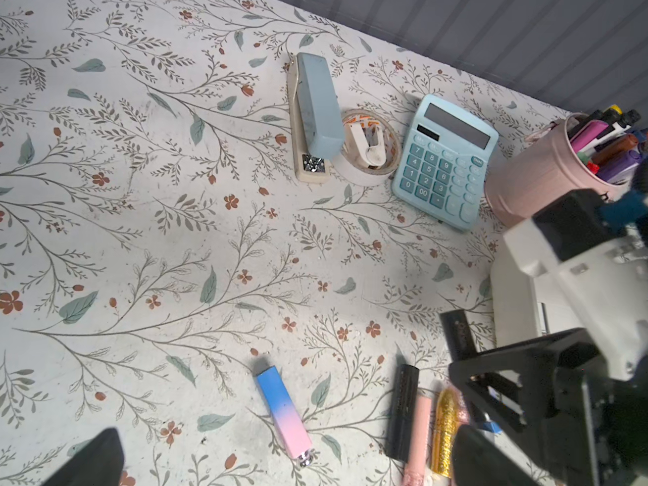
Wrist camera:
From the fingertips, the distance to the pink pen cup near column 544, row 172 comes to 44.7 centimeters.
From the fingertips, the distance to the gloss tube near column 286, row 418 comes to 19.9 centimeters.
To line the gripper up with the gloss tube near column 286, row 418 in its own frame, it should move 0.2 centimeters to the right and 15.2 centimeters down.
